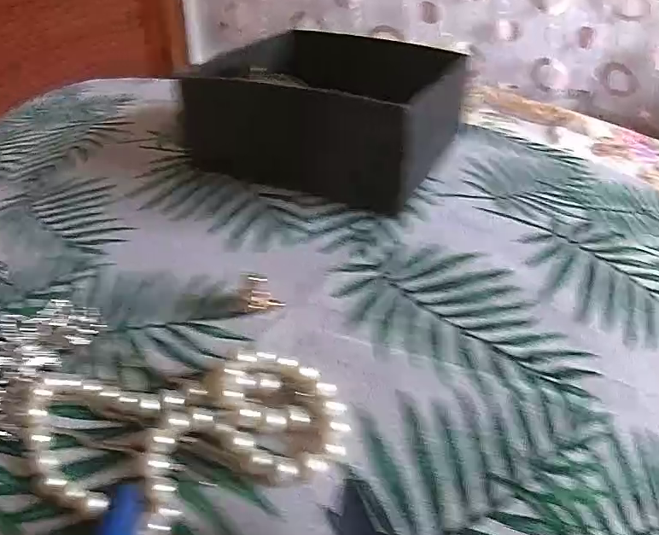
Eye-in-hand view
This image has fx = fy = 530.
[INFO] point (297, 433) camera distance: 6 in
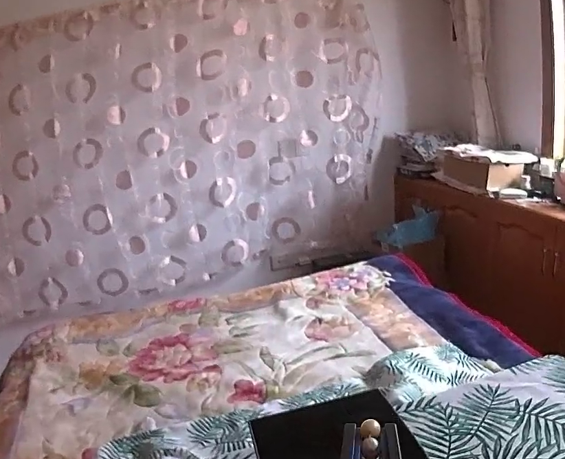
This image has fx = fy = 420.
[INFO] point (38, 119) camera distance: 69 in
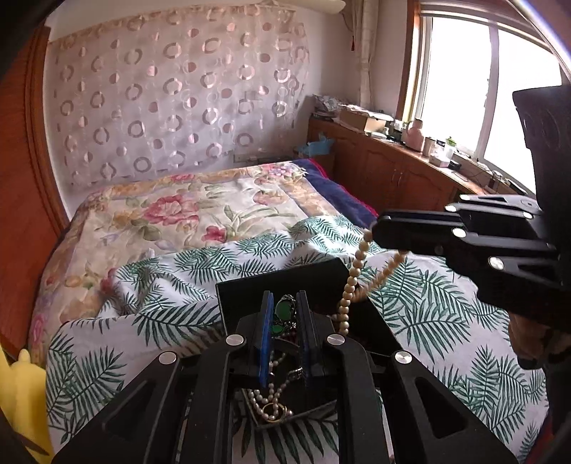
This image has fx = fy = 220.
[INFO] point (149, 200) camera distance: 37 in
